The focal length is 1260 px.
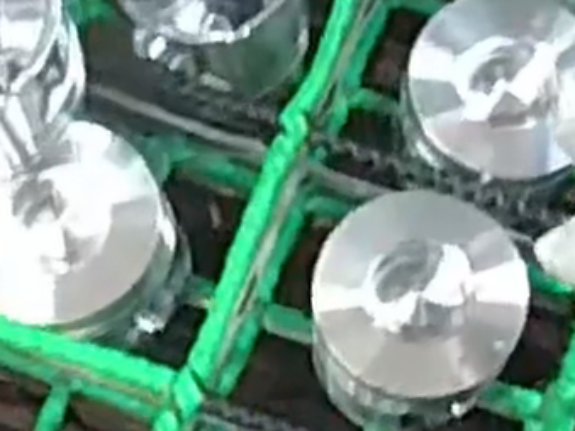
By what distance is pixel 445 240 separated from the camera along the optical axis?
0.569 metres

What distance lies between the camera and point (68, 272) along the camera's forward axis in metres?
0.595

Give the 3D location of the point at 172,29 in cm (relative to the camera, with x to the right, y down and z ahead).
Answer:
(-5.7, -9.1, 62.4)

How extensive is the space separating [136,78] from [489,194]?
186mm

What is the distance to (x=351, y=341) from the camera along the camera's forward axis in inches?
22.31

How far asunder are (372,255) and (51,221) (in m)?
0.151

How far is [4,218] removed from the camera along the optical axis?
1.929 feet

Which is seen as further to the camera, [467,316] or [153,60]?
[153,60]

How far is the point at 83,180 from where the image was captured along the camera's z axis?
597 millimetres

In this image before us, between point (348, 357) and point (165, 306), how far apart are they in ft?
0.350

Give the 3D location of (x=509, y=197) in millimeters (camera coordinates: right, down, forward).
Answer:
(100, -8, 564)

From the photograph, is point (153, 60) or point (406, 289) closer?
point (406, 289)

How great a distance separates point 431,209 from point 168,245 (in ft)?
0.406

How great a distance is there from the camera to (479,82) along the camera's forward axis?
600 mm

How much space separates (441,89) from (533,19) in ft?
0.187

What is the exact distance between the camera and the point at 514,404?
62.5 centimetres

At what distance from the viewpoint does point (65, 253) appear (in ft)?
1.953

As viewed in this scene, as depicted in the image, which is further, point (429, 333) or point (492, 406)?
point (492, 406)

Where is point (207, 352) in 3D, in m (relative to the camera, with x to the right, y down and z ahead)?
(-0.035, 0.060, 0.553)

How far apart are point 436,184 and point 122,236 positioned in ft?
0.477

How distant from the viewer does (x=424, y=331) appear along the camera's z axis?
57.1 cm
